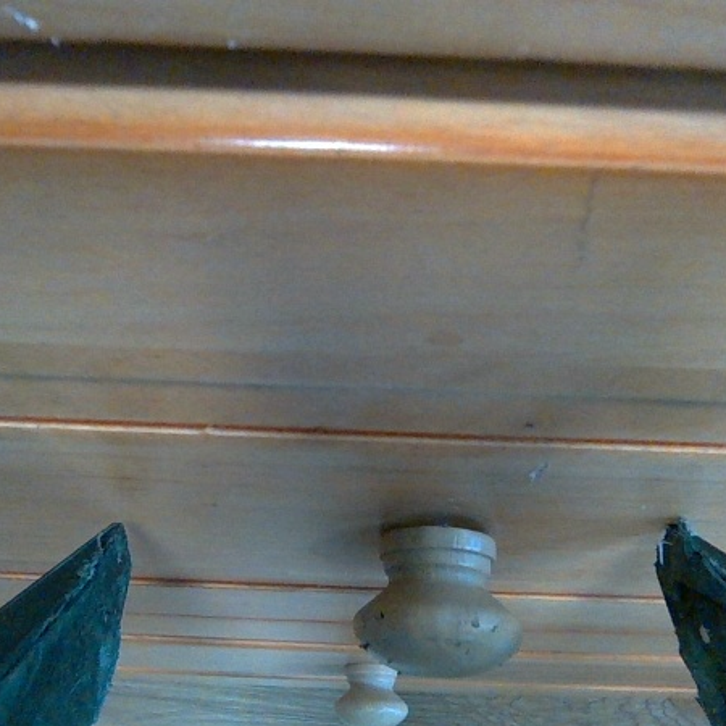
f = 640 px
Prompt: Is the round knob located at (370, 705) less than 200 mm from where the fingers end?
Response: yes

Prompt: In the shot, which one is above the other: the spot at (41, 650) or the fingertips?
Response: the fingertips

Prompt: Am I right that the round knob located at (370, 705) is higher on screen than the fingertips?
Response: no

